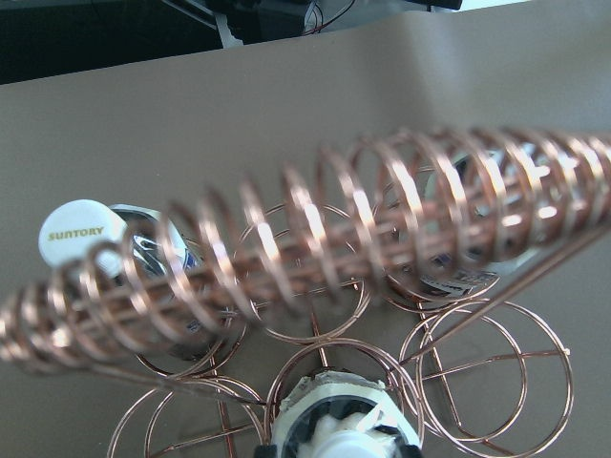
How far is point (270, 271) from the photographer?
0.136 metres

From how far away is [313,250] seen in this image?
0.441 feet

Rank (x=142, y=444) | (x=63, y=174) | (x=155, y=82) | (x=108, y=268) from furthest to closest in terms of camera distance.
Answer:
1. (x=155, y=82)
2. (x=63, y=174)
3. (x=142, y=444)
4. (x=108, y=268)

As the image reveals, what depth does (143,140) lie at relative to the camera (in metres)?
0.425

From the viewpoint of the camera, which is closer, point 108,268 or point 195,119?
point 108,268

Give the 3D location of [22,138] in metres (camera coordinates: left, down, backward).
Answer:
(0.274, -0.090, -0.428)

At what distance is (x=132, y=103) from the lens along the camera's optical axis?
1.434 feet

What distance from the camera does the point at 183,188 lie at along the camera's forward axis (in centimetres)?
41.0

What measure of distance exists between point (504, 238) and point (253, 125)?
0.328m

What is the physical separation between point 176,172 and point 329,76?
0.177m

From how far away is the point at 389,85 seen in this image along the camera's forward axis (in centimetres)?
43.8

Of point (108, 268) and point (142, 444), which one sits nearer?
point (108, 268)

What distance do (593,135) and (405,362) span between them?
0.923ft

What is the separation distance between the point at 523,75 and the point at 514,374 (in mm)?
285

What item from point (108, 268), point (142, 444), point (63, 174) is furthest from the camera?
point (63, 174)

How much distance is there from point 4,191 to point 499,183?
438 mm

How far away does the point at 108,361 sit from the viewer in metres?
0.148

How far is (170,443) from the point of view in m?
0.348

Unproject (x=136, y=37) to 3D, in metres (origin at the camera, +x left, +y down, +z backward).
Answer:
(0.174, -0.199, -0.454)

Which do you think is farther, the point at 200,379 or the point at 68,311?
the point at 200,379

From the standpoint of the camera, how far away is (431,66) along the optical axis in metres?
0.444

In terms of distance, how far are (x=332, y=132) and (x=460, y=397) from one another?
25.8 centimetres

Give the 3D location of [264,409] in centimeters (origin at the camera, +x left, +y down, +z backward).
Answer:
(3.2, 14.0, -34.8)
